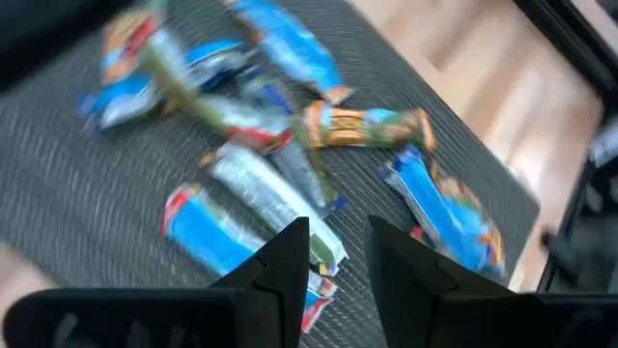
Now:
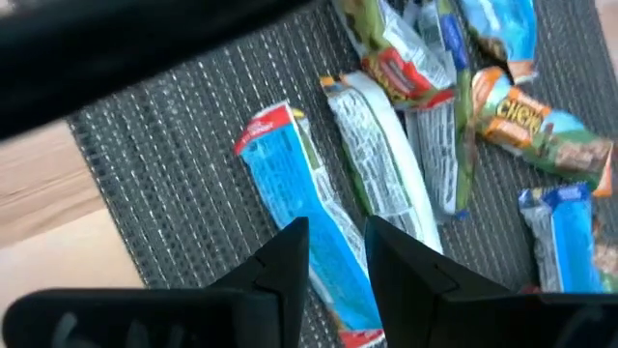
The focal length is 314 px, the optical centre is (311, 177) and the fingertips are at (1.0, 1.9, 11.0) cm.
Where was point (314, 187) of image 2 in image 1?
[225, 231]
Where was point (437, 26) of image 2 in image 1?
[261, 96]
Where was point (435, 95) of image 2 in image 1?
[280, 137]
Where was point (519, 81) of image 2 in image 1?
[335, 102]
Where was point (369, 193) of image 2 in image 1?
[268, 218]
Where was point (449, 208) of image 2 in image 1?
[322, 204]
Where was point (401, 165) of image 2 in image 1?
[279, 191]
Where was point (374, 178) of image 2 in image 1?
[265, 207]
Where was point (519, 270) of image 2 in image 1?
[402, 219]
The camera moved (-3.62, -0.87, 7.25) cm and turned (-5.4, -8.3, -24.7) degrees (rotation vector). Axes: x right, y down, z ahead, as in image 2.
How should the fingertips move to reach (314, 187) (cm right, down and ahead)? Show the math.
In image 1: (225, 231)
Lens distortion: small
With the camera's turn undone = (225, 231) rotated by (5.4, 8.3, 24.7) degrees = (264, 171)
Parallax in x = 264 − 314 = -50 px
Pixels from centre = 264 − 311 = -47 px
Depth = (focal length × move right − pixels from centre × move ahead) / parallax = (314 × (-3.62) − (-47) × 7.25) / (-50) = (-1136.68 − (-340.75)) / (-50) = -795.93 / (-50) = 15.9 cm
Right of the camera = (x − centre x) × depth / focal length = (314 − 311) × 15.9 / 314 = 0.2 cm
Down from the camera = (y − centre y) × depth / focal length = (187 − 177) × 15.9 / 314 = 0.5 cm
From the fingertips = (right, down, depth) − fingertips = (0.2, 0.5, 15.9) − (1.0, 1.9, 11.0) = (-0.8, -1.4, 4.9) cm
Between the fingers? no
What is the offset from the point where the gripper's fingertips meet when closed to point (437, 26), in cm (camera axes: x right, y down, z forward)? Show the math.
In image 1: (261, 96)
Lens distortion: small
With the camera's turn undone = (261, 96) rotated by (5.4, 8.3, 24.7) degrees = (350, 61)
Parallax in x = 350 − 437 = -87 px
Pixels from centre = 350 − 311 = 39 px
Depth = (focal length × move right − pixels from centre × move ahead) / parallax = (314 × (-3.62) − 39 × 7.25) / (-87) = (-1136.68 − 282.75) / (-87) = -1419.43 / (-87) = 16.3 cm
Right of the camera = (x − centre x) × depth / focal length = (437 − 311) × 16.3 / 314 = 6.5 cm
Down from the camera = (y − centre y) × depth / focal length = (26 − 177) × 16.3 / 314 = -7.8 cm
From the fingertips = (right, down, depth) − fingertips = (6.5, -7.8, 16.3) − (1.0, 1.9, 11.0) = (5.5, -9.7, 5.3) cm
Between the fingers? no
